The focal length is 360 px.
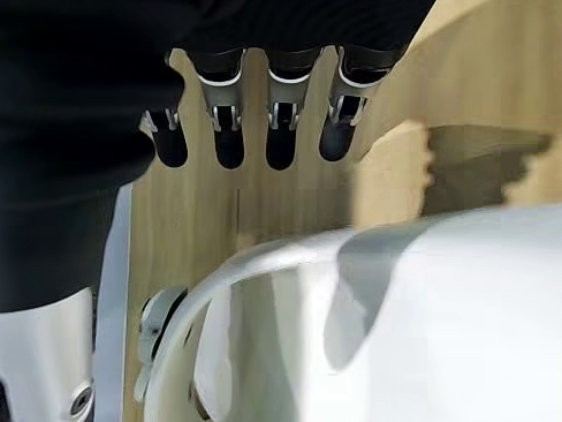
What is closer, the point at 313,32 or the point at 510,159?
the point at 313,32

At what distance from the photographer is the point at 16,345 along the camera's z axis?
0.059 metres

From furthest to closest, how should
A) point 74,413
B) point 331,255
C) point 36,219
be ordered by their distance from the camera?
point 331,255
point 74,413
point 36,219

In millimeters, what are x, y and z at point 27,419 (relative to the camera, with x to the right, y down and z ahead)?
(-49, 40, 67)

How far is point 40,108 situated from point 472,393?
16.0cm

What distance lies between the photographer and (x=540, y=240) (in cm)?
12.6

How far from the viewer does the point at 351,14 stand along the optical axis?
78 mm

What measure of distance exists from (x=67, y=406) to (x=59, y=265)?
0.114 feet

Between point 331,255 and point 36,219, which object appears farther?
point 331,255

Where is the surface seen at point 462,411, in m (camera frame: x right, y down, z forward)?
(0.069, 0.076, 0.140)

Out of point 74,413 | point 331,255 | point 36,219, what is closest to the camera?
point 36,219

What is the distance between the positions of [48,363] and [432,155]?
0.181m

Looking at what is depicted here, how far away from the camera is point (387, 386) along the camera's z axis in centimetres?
15.7

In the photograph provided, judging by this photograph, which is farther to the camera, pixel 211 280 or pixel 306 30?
pixel 211 280

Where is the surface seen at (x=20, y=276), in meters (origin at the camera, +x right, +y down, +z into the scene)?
(-0.040, 0.010, 0.054)

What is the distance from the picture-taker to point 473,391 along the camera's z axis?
5.41 inches

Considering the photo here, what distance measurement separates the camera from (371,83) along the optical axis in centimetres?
12.5

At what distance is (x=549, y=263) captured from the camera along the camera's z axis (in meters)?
0.124

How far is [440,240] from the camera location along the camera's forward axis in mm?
137

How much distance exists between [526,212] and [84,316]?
5.67 inches

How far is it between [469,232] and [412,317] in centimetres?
4.0

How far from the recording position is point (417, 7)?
8.0cm

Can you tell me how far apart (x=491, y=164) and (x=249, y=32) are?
139mm
